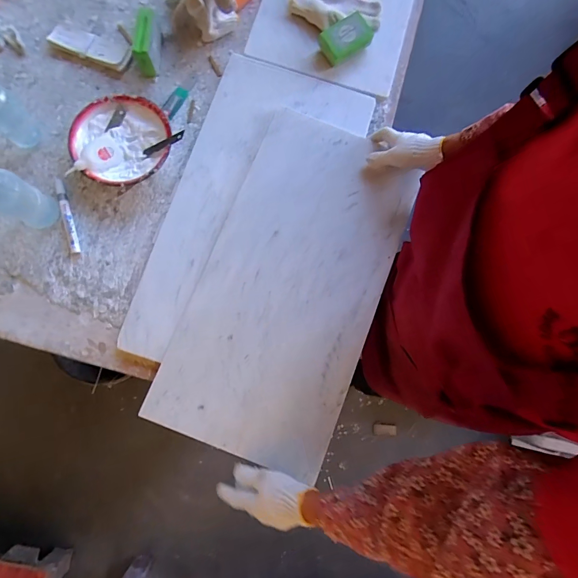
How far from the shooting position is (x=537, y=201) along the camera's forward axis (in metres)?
0.220

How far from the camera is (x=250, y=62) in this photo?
0.664m

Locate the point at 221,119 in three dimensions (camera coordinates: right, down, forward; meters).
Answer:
(-0.132, -0.331, 0.637)

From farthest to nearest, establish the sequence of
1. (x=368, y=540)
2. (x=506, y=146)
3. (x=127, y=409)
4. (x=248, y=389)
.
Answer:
(x=127, y=409), (x=248, y=389), (x=368, y=540), (x=506, y=146)

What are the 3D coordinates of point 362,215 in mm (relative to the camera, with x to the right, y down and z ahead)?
(137, -138, 609)

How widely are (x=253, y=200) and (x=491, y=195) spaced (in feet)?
1.388

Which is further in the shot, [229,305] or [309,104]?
[309,104]

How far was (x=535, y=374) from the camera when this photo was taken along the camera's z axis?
8.63 inches

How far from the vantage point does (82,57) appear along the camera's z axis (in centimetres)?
67.4

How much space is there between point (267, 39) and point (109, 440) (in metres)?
1.449

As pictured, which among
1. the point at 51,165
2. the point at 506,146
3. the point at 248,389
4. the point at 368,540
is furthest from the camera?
the point at 51,165

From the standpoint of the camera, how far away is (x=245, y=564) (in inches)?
48.19

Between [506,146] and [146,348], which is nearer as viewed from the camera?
[506,146]

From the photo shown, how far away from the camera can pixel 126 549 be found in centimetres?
123.9

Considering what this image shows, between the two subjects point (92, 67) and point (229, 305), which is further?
point (92, 67)

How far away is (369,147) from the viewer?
0.626m

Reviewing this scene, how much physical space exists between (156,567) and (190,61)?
1597 mm

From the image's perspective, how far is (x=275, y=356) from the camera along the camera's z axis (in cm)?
55.8

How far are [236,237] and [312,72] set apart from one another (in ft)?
1.276

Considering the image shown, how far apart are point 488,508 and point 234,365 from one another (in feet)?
1.260

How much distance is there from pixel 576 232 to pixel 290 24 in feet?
2.434

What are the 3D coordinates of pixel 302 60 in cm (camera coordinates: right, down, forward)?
(2.7, -47.0, 67.2)

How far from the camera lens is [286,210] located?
59.9 cm
